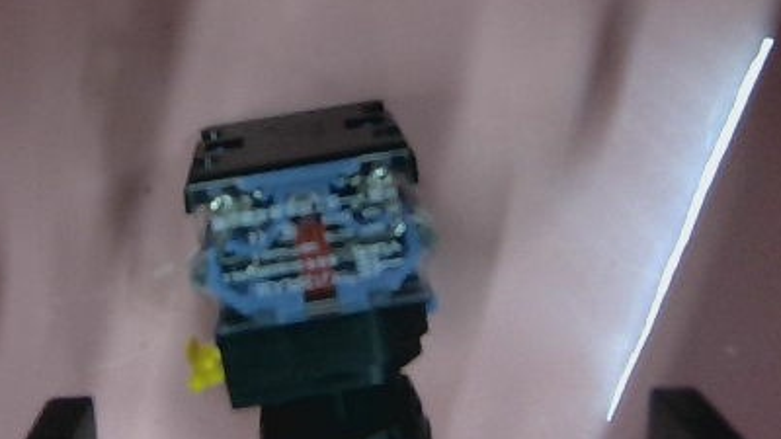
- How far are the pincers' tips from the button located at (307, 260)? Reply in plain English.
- 4.5 cm.
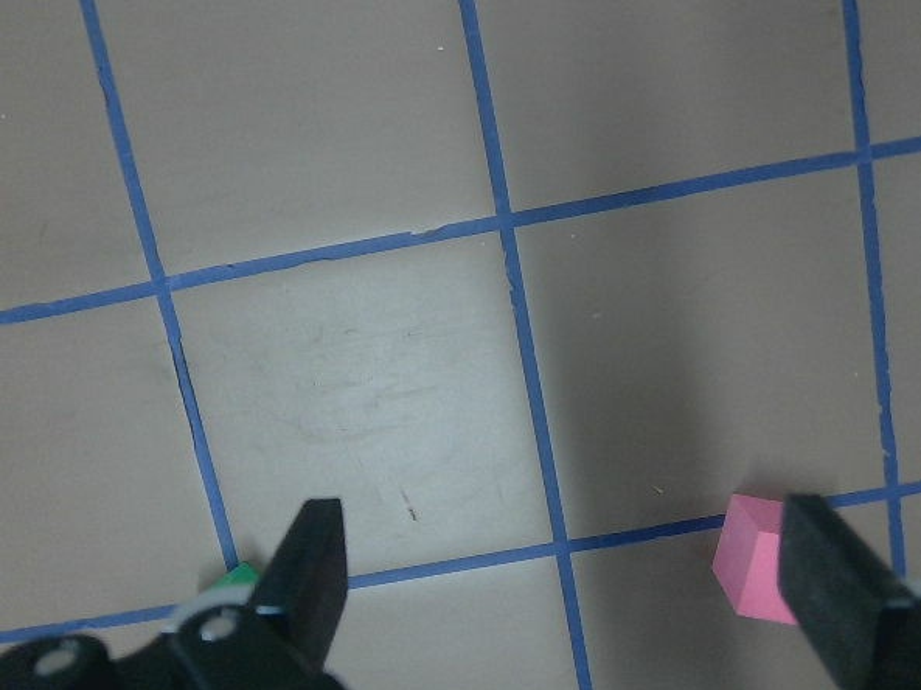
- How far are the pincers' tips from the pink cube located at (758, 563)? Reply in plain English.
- 34.5 cm.
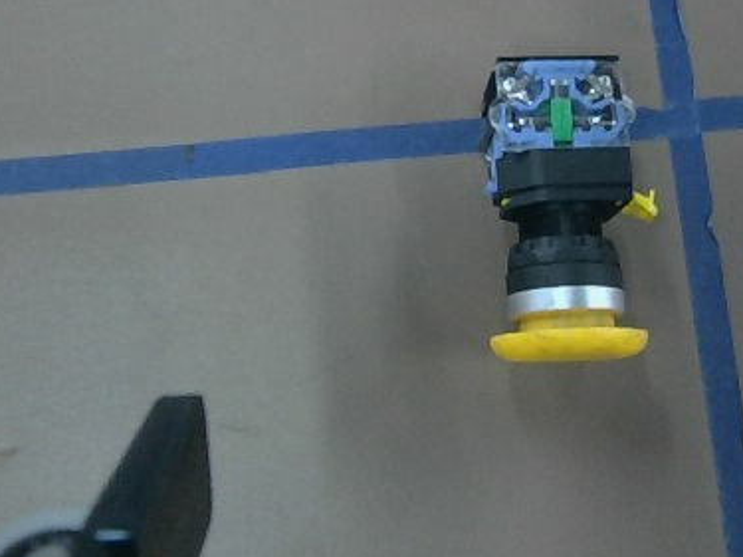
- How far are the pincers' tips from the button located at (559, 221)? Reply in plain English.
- 8.1 cm.
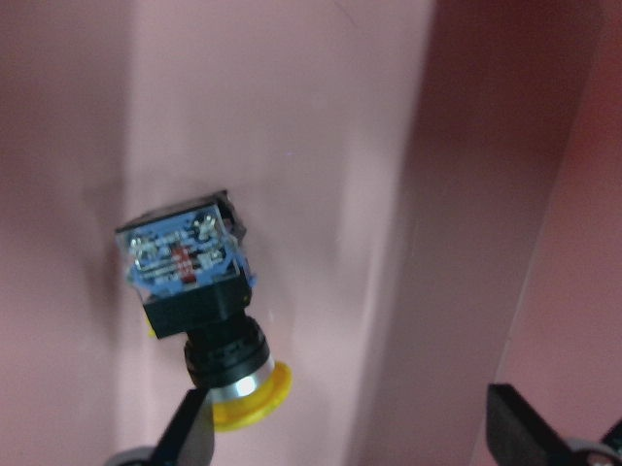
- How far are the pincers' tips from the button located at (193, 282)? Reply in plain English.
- 6.8 cm.
